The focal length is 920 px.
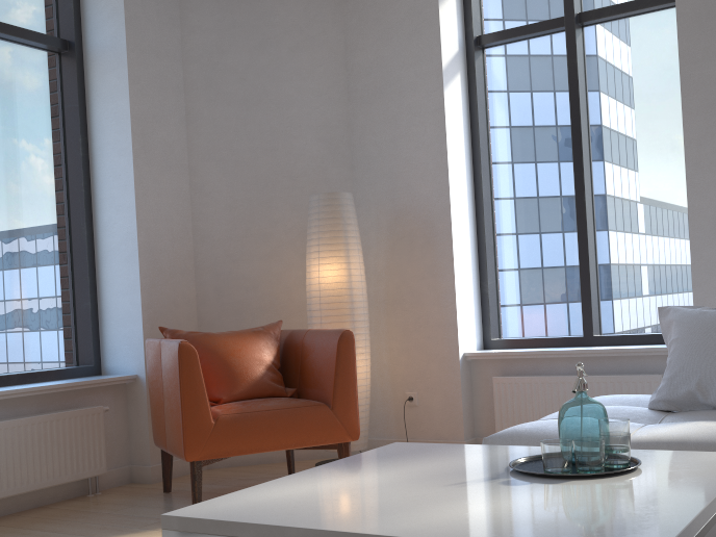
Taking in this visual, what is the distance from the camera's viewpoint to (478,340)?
5.53 meters

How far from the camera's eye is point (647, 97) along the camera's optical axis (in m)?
5.23

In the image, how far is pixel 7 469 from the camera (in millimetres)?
4277

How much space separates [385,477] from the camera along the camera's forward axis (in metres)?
2.37

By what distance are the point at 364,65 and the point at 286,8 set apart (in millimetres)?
582

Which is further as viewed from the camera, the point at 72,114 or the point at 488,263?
the point at 488,263

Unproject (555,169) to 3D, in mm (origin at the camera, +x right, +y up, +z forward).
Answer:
(1165, 585, 5504)

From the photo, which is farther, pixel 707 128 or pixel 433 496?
pixel 707 128

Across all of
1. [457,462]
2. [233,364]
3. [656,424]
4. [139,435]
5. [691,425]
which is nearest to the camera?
[457,462]

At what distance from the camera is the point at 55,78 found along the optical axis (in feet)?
17.3

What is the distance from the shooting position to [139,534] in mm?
3799

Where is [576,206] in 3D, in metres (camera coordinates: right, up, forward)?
(1.24, 0.35, 5.31)

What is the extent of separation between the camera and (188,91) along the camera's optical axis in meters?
5.49

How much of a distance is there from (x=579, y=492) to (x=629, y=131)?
3.63 m

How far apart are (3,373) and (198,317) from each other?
1.14 m

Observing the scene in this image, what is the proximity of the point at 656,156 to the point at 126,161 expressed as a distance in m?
2.94

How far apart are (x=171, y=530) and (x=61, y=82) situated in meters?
3.86

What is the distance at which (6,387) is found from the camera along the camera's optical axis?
14.9ft

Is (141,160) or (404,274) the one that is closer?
(141,160)

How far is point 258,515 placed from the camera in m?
1.99

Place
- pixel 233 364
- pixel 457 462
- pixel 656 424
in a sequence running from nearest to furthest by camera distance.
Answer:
pixel 457 462 → pixel 656 424 → pixel 233 364

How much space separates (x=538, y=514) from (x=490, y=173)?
4.04 meters

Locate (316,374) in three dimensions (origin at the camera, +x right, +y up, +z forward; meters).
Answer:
(-0.20, -0.52, 4.49)
